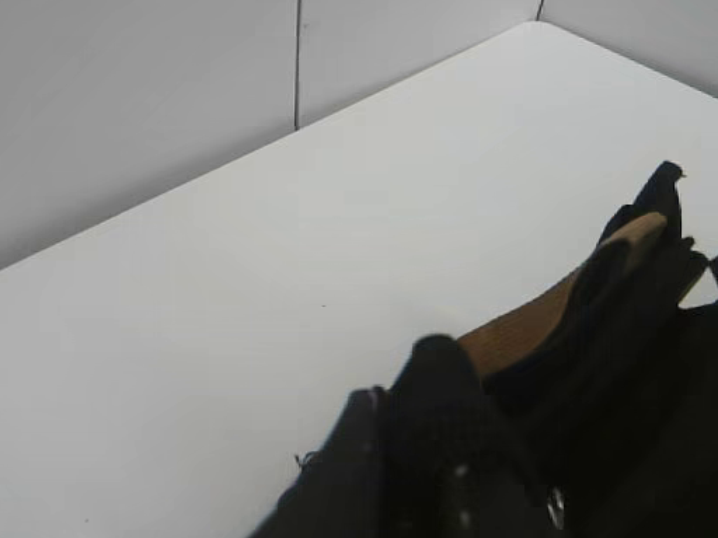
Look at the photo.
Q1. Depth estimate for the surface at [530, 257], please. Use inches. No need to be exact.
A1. Seen from the camera, the surface at [530, 257] lies at a depth of 22 inches.

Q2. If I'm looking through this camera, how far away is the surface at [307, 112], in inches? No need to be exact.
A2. From the viewpoint of this photo, the surface at [307, 112] is 27 inches away.

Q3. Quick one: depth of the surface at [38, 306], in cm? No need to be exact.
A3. Looking through the camera, the surface at [38, 306] is about 48 centimeters away.

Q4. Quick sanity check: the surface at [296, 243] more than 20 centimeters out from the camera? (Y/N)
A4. Y.

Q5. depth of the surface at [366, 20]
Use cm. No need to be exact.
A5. The depth of the surface at [366, 20] is 68 centimeters.

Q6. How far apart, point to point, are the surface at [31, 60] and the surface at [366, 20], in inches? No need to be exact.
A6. The vector from the surface at [31, 60] to the surface at [366, 20] has a length of 13 inches.

